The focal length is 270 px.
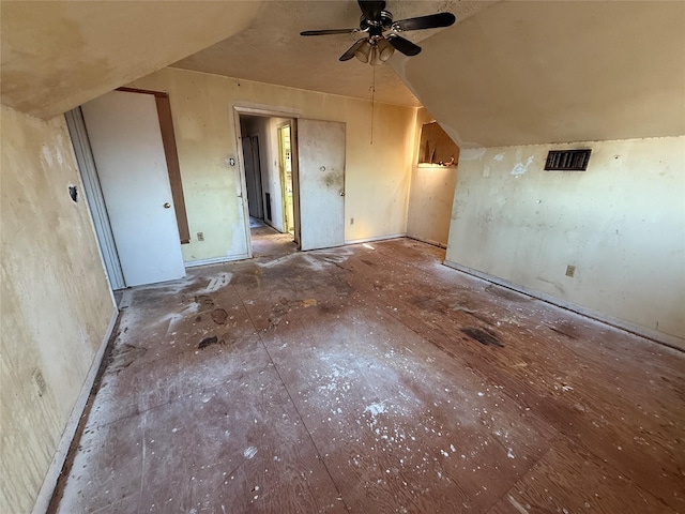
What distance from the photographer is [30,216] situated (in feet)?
4.50

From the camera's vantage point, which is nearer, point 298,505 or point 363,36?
point 298,505

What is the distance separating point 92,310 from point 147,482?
1.36 meters

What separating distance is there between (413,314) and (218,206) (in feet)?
9.48

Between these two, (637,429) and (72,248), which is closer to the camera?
(637,429)

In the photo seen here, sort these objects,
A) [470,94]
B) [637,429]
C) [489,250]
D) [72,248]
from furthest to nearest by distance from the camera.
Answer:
[489,250] → [470,94] → [72,248] → [637,429]

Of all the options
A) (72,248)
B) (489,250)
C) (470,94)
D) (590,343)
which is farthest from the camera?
(489,250)

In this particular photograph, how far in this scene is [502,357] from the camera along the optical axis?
6.48ft

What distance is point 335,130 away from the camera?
4.23m

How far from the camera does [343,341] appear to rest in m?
2.13

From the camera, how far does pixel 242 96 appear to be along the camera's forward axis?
137 inches

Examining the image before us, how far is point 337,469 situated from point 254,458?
40cm

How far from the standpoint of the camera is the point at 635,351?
2.07 meters

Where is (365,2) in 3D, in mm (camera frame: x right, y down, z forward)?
(137, -1511, 1602)

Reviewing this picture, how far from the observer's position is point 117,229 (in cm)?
280

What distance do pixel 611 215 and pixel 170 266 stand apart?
14.6 ft

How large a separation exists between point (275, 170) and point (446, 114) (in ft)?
11.3

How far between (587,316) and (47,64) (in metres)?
4.13

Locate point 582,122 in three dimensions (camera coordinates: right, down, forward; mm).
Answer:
(2062, -1153, 2312)

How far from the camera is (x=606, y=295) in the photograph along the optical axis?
2436 mm

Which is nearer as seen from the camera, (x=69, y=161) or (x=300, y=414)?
(x=300, y=414)

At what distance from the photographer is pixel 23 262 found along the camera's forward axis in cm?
124

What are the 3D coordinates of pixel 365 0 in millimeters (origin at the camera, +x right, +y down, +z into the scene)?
(135, -1502, 1579)
